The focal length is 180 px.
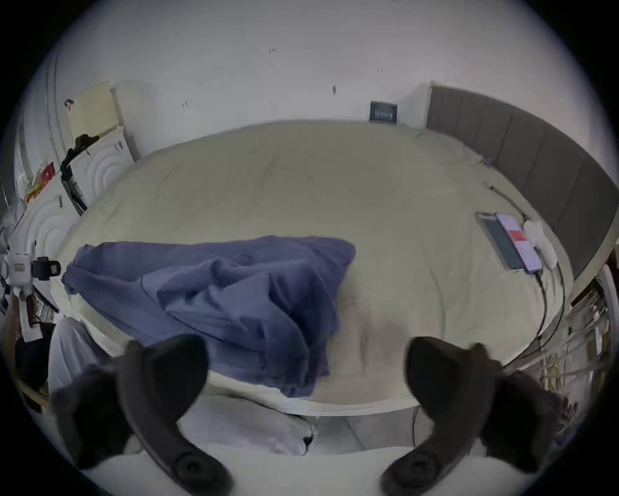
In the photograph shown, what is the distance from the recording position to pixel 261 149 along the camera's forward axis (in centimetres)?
49.0

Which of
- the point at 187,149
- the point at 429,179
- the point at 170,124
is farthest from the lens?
the point at 170,124

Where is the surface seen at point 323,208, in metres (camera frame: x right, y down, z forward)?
(0.022, -0.063, 0.285)

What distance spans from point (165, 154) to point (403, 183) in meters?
1.19

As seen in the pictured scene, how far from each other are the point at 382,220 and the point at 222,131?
1.23 meters

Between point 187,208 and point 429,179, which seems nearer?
point 187,208

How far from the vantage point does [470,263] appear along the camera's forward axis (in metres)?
0.20

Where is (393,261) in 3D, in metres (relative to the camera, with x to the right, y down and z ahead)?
(0.106, 0.016, 0.217)

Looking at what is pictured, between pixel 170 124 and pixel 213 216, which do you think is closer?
pixel 213 216

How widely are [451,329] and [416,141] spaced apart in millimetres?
681

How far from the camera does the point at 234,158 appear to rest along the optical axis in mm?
466

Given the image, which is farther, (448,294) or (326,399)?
(448,294)

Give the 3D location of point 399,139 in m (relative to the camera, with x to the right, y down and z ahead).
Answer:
(0.336, -0.407, 0.551)

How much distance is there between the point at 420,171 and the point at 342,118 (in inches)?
32.65

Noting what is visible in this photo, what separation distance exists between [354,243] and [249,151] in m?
0.46

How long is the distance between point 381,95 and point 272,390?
1323mm

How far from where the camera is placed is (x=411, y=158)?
0.42 metres

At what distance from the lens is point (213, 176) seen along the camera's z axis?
0.40 metres

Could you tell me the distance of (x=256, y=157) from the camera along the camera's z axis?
448mm

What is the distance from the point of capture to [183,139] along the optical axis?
0.97 meters

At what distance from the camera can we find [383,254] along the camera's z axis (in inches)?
8.84

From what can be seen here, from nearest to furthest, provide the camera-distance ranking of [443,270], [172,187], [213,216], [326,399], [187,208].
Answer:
1. [326,399]
2. [443,270]
3. [213,216]
4. [187,208]
5. [172,187]

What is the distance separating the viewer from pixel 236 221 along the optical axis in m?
0.28
